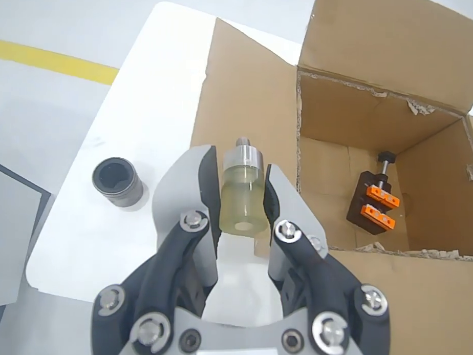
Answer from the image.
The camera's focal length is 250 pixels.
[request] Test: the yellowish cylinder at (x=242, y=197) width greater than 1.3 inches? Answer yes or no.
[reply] no
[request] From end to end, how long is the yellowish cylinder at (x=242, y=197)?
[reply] 2 inches
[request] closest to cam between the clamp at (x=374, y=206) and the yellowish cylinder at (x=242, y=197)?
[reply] the yellowish cylinder
